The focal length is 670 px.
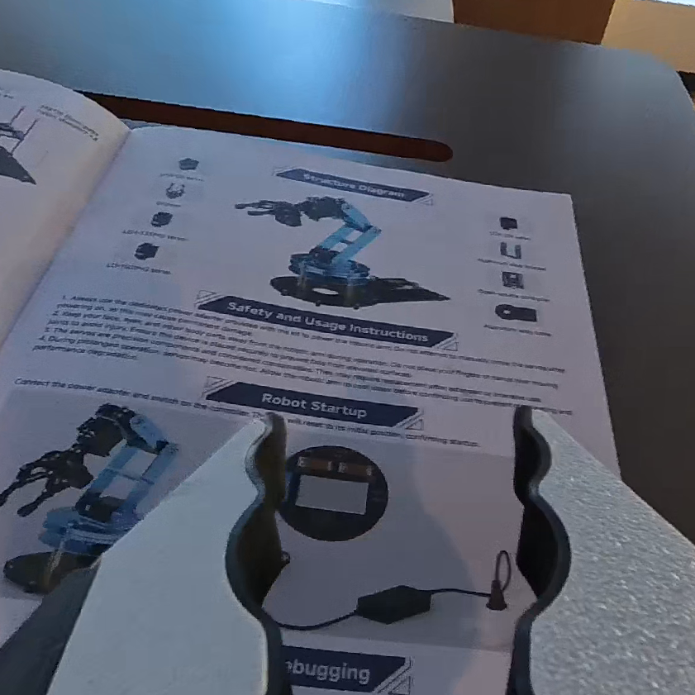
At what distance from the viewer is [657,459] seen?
21.7 centimetres

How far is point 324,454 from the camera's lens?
8.25 inches

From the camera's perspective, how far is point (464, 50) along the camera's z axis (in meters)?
0.452

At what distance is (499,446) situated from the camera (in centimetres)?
21.6

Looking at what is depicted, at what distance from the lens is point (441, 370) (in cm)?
24.2

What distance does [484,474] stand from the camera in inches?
8.16

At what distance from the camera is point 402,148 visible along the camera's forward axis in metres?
0.368
